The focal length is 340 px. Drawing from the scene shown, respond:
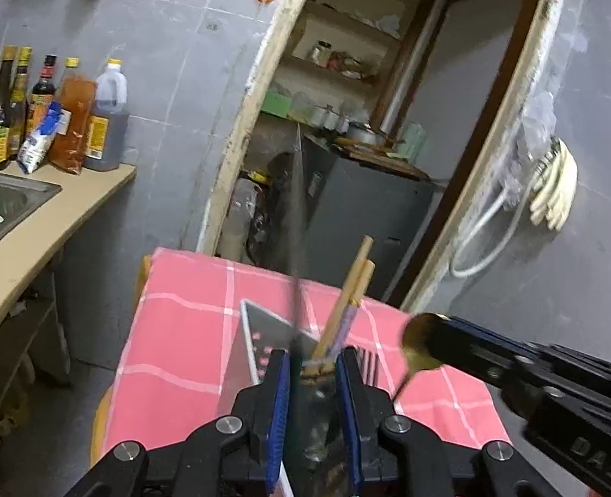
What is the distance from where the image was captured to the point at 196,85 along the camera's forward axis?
688 mm

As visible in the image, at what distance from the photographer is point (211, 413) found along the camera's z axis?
0.864 ft

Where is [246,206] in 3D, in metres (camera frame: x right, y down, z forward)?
(-0.306, -0.218, 1.719)

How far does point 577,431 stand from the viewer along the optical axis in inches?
2.51

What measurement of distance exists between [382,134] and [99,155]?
1267 mm

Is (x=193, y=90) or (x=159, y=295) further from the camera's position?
(x=193, y=90)

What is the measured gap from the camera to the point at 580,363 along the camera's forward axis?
0.12 metres

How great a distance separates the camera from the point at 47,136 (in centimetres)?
52.8

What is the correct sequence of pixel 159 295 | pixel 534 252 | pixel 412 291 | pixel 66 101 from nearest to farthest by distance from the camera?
pixel 159 295 → pixel 66 101 → pixel 534 252 → pixel 412 291

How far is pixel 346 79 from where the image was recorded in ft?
6.32

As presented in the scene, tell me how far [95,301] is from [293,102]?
1.61 metres

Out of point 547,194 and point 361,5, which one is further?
point 361,5

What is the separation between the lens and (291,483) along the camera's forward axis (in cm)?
9.7

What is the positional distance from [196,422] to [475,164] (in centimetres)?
102.8

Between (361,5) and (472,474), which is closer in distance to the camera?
(472,474)

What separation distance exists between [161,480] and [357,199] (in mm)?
1269

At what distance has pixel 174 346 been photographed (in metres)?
0.30

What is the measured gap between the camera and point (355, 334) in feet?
1.44

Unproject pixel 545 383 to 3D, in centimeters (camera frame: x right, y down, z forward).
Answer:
(9.0, 4.9, 9.4)

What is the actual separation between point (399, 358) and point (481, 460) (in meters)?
0.41

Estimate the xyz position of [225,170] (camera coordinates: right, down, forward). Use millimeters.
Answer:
(-199, -194, 804)

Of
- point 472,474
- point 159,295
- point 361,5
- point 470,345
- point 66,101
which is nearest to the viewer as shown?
point 472,474

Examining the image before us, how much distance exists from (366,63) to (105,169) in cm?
182.4
